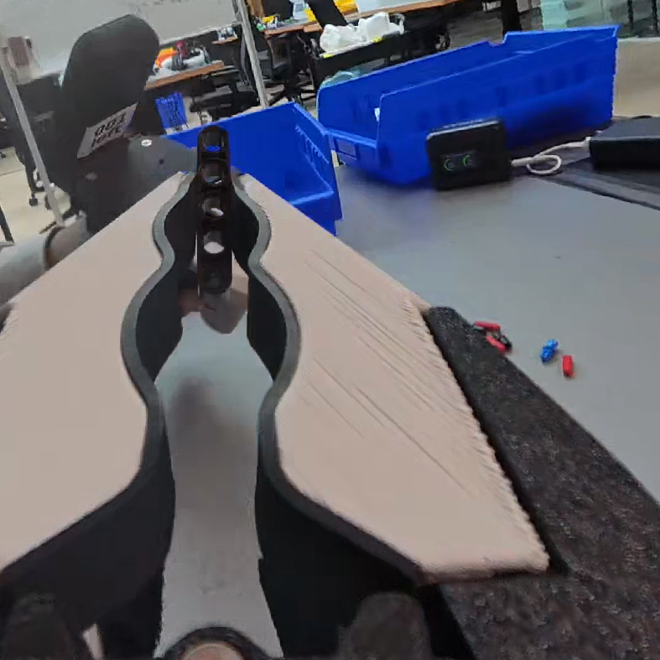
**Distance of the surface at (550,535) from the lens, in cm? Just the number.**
7.4

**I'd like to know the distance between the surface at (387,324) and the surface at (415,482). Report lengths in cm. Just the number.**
2.6

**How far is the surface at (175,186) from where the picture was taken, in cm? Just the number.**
12.1

